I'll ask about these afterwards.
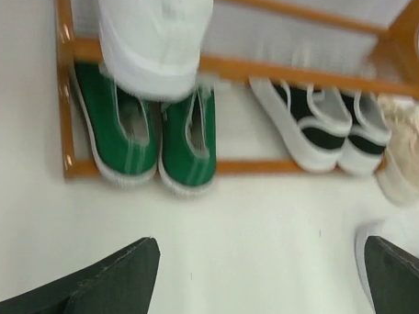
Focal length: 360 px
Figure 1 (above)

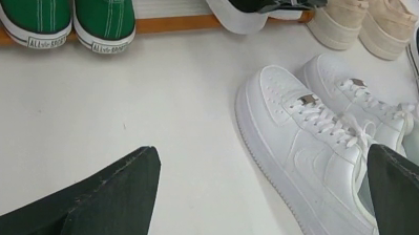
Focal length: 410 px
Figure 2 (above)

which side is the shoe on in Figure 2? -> Right
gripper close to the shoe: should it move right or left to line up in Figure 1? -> Left
